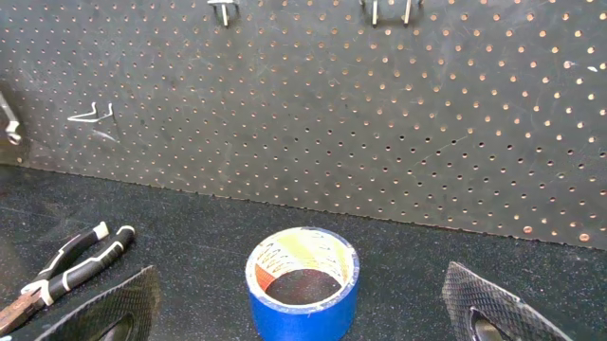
end effector line-up move for the pliers near (x=58, y=278) ... 23.0 centimeters left and 14.9 centimeters down
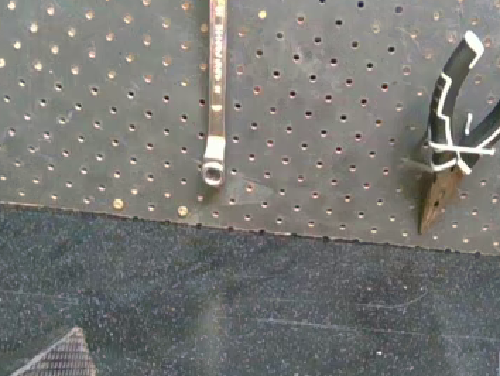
end effector line-up move for the pegboard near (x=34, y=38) ... 20.0 centimeters left and 2.3 centimeters up
